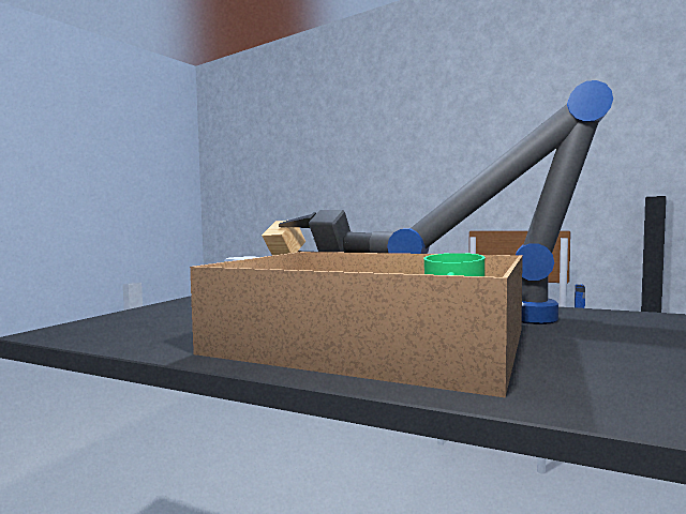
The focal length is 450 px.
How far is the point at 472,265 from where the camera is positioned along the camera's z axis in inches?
22.88

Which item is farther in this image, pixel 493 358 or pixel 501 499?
pixel 501 499

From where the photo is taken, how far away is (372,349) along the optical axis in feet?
1.655

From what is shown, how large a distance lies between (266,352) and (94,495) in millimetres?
1376

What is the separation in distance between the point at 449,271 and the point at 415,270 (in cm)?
19.9

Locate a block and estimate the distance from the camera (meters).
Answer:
(283, 239), 0.929 meters

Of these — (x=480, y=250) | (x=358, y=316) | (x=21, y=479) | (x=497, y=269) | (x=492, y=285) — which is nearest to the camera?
(x=492, y=285)

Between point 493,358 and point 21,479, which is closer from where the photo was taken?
point 493,358

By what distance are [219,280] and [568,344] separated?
49.0 centimetres

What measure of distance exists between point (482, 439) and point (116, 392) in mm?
2497

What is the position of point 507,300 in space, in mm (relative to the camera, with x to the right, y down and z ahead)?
(164, 43, 450)

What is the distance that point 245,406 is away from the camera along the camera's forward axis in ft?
7.296

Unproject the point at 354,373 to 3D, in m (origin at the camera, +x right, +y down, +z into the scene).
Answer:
(0.013, 0.133, 0.516)

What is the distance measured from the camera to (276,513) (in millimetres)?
1402

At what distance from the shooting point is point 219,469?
1.657 m

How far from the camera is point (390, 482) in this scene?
5.116 ft

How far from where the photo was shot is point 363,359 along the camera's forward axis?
20.06 inches

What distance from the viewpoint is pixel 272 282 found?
552 mm
